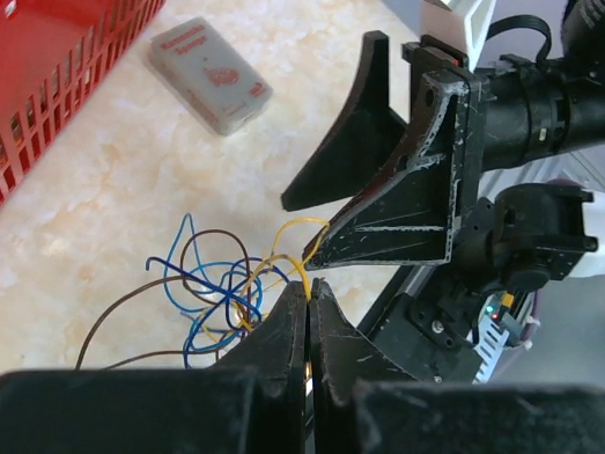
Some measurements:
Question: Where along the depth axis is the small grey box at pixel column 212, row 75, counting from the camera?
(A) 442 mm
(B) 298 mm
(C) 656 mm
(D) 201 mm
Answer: A

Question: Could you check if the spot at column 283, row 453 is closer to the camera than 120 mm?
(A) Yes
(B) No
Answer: A

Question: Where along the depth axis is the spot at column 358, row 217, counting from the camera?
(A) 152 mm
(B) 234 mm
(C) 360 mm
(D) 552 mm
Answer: B

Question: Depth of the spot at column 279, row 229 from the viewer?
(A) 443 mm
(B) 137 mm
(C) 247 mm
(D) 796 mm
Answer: A

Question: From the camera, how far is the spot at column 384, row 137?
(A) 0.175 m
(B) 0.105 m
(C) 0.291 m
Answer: C

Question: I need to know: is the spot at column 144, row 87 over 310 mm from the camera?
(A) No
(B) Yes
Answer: B

